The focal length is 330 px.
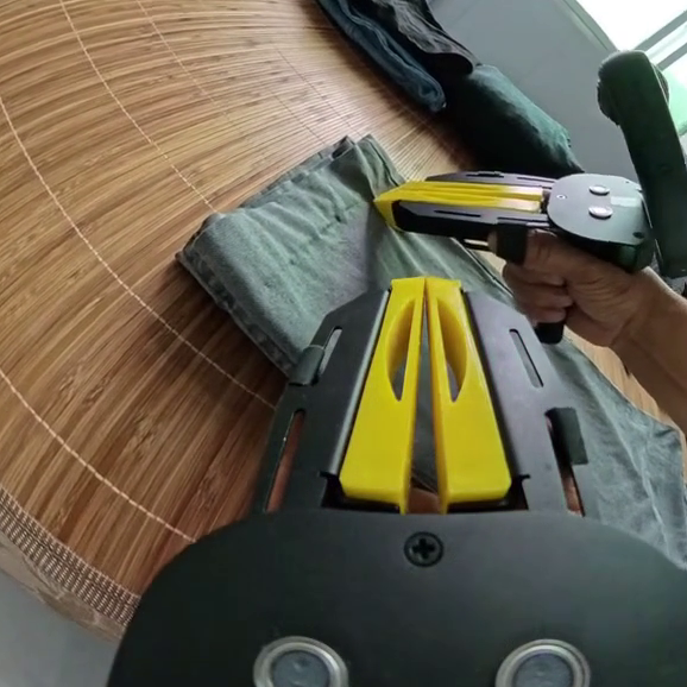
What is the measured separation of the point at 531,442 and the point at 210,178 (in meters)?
0.24

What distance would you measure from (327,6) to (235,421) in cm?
60.3

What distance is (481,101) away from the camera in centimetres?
44.1

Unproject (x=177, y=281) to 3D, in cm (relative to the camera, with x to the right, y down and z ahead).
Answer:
(-9.5, -3.1, 18.0)

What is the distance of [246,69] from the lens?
266mm

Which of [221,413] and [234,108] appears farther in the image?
[234,108]

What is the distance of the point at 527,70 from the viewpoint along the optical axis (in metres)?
1.51

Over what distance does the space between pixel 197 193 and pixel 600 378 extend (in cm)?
52.3

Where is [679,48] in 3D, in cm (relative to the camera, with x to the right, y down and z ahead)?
(209.5, -188.2, 82.3)

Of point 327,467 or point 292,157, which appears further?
point 292,157

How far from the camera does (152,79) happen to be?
19.7 cm

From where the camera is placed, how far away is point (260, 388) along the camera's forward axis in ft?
0.61

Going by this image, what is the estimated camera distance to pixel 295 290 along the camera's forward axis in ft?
0.62

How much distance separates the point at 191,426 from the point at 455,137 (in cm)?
59.6

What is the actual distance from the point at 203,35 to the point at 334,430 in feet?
1.26

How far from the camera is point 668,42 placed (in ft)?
2.78

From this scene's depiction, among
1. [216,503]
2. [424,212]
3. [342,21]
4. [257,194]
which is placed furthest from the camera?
[342,21]

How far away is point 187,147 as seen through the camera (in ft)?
0.69

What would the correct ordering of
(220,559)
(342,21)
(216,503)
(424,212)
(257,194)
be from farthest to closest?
(342,21) > (257,194) > (424,212) > (216,503) > (220,559)

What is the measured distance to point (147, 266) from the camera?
173mm

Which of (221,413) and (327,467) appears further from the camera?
(221,413)

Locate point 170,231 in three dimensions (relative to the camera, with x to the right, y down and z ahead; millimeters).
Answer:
(-108, -63, 187)

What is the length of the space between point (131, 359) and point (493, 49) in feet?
8.52
